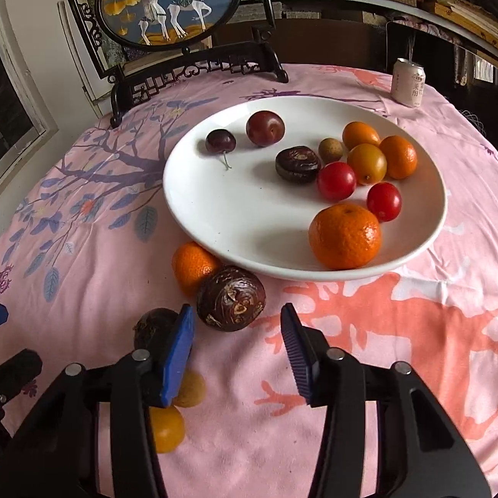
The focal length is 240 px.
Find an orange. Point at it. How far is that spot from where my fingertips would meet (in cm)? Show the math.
Where the fingertips would meet: at (240, 315), depth ≈ 12.9 cm
Orange: at (192, 266), depth ≈ 13.8 cm
Forward = object depth - fingertip depth = 13.8 - 12.9 = 0.9 cm
Right of the fingertips ≈ -2.9 cm
Down from the fingertips ≈ -2.7 cm
Total distance = √(forward² + right² + down²) = √(0.9² + (-2.9)² + (-2.7)²) = 4.1 cm
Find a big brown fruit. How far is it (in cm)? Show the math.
Pixel: (230, 299)
Edge pixels: (216, 330), (245, 270)
Span in pixels = √((245 - 216)² + (330 - 270)²) = 67 px
Physical span ≈ 3.7 cm
Distance = focal length × physical span / span in pixels = 240 × 3.7 / 67 = 13.3 cm
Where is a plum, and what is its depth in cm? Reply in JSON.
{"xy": [265, 128], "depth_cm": 21.3}
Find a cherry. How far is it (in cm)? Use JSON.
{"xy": [221, 142], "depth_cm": 22.0}
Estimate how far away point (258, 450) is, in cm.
9.8
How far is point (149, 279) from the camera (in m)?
0.176
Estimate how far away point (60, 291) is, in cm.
18.4
